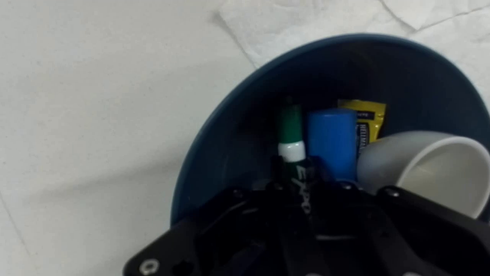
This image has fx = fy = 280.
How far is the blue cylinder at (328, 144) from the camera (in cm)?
14.9
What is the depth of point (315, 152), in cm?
15.3
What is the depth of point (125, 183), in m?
0.175
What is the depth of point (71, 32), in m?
0.150
